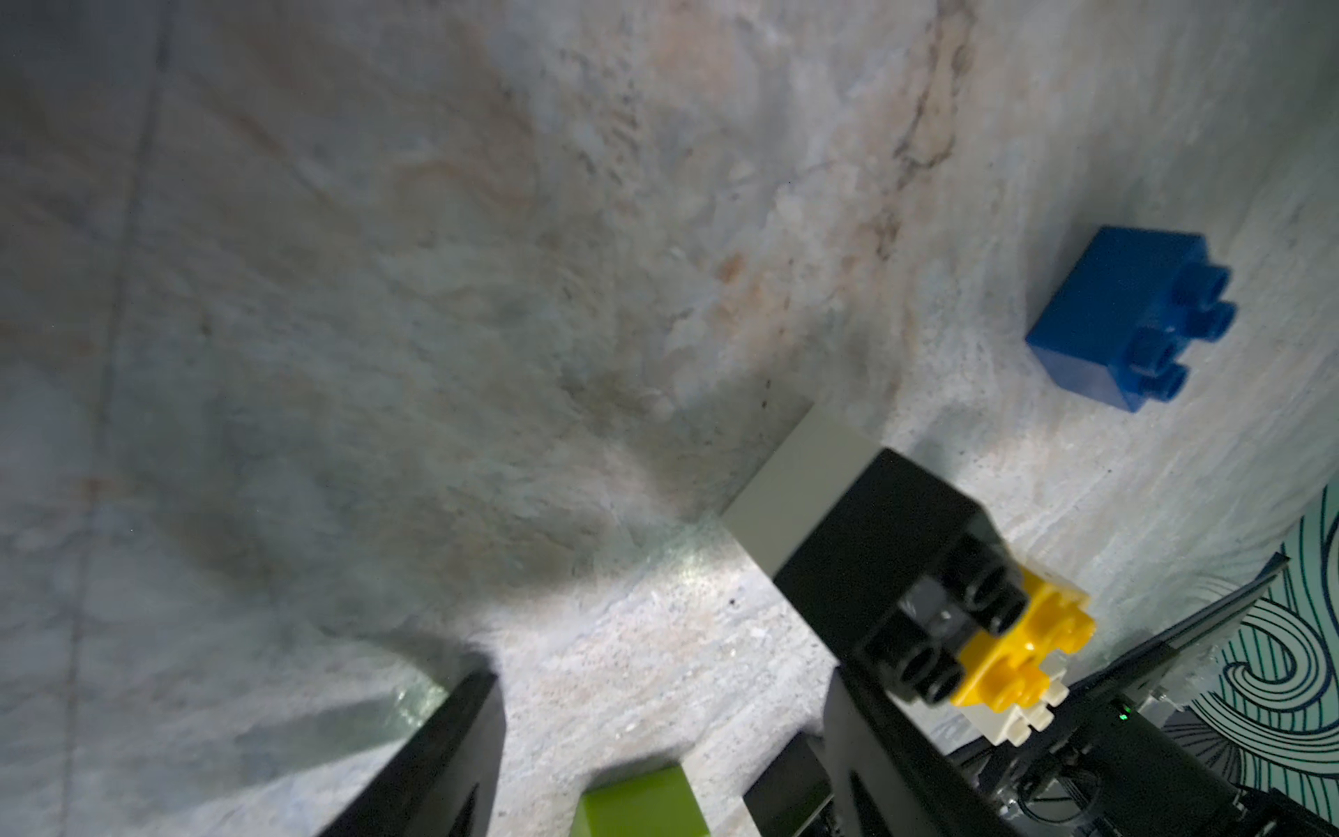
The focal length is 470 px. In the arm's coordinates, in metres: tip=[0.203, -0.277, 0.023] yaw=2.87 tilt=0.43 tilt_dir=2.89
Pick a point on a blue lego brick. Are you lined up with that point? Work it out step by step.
Blue lego brick: pixel (1137, 300)
Going straight down, the gripper lands at: (635, 635)
Offset right in the image ≈ 0.119 m
Offset up in the image ≈ 0.063 m
Image right, in the arm's axes = (cos(yaw), sin(yaw)) = (cos(2.87), sin(2.87)) = (-0.963, 0.268)
Image up, in the arm's axes = (-sin(yaw), cos(yaw)) = (-0.268, -0.963)
Move = offset right × image right + offset up × image up = 0.119 × (-0.963, 0.268) + 0.063 × (-0.268, -0.963) = (-0.131, -0.029) m
New position = tip + move = (0.203, -0.277) + (-0.131, -0.029) = (0.072, -0.306) m
Length of the move = √((-0.131)² + (-0.029)²) = 0.134 m
Lined up (within 0.02 m)? 0.134 ≥ 0.02, so no
